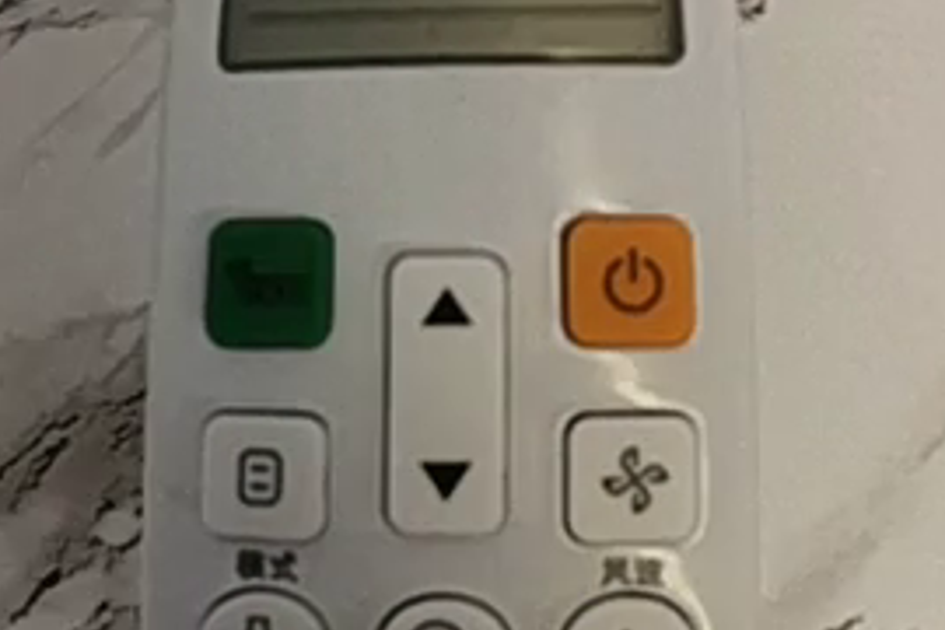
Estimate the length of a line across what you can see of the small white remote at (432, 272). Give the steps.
Actual span ≈ 4.4 cm
Edge pixels: (159, 272), (750, 272)
Apparent span = 750 - 159 = 591 px
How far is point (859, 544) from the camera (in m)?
0.161
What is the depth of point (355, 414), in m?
0.081
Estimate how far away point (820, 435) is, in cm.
16.4
